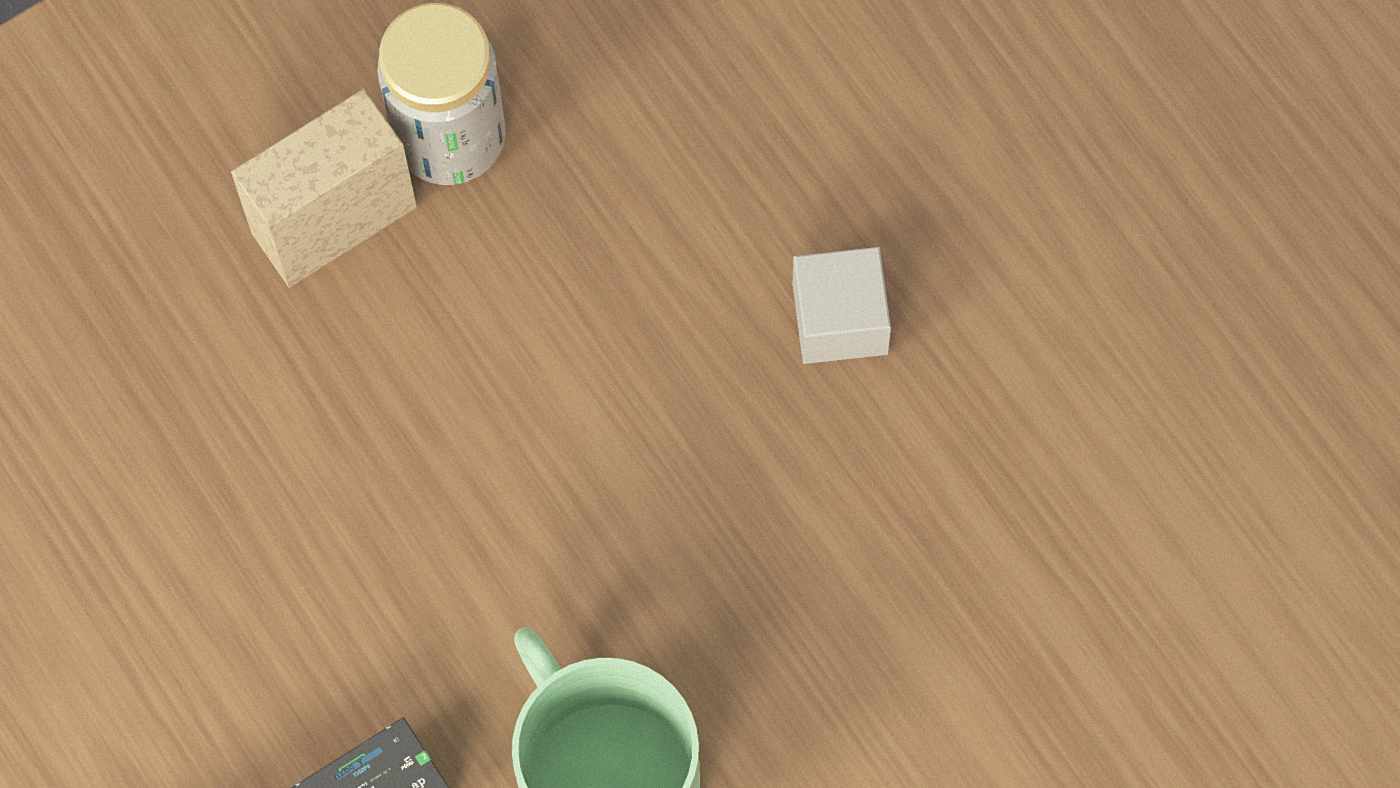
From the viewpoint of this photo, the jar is 197 cm away.
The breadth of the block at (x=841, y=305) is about 5 cm.
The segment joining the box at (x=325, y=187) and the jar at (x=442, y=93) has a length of 8 cm.
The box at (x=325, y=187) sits 198 cm from the camera.
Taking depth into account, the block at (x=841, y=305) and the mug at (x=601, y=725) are 25 cm apart.
